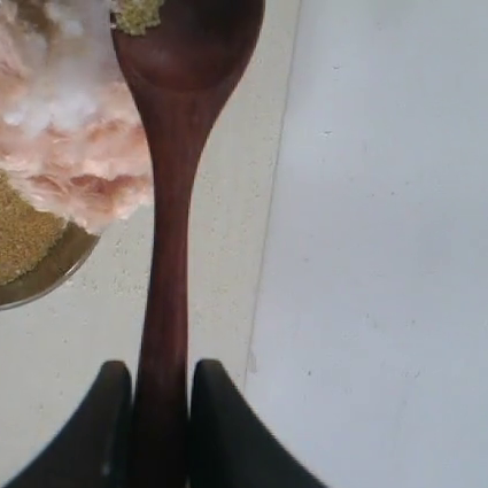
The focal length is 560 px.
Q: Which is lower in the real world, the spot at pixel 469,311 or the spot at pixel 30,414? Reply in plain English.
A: It's the spot at pixel 30,414.
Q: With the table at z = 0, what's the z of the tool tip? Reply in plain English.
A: I'd estimate 24.3 cm.
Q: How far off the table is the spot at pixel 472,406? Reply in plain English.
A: It's 19.7 cm up.
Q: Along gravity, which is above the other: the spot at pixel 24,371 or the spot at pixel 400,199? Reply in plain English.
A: It's the spot at pixel 400,199.
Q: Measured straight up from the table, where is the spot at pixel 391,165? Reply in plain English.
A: Its height is 11.2 cm.
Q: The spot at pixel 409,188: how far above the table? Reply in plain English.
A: It's 12.8 cm up.
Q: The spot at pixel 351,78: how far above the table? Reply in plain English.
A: Its height is 6.6 cm.
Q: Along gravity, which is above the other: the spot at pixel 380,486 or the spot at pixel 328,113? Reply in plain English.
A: The spot at pixel 380,486 is higher.
